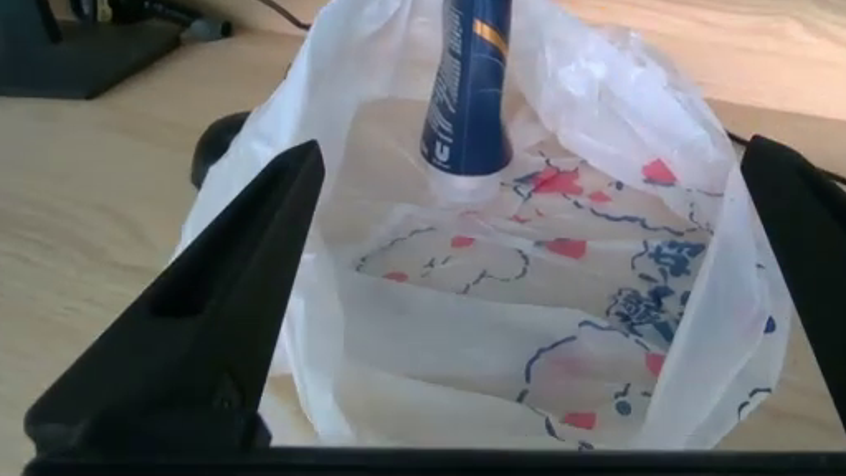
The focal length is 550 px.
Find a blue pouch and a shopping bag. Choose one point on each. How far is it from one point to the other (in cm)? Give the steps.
Blue pouch: pixel (471, 38), depth: about 27.2 cm
Shopping bag: pixel (532, 293), depth: about 27.3 cm
Gap across the image: about 13.0 cm
Depth gap = 27.3 - 27.2 = 0.1 cm
Distance = sqrt(gap across the image^2 + depth gap^2) = sqrt(13.0^2 + 0.1^2) = 13.0 cm
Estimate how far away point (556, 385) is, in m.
0.22
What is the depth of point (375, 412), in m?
0.18
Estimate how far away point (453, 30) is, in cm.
27.9
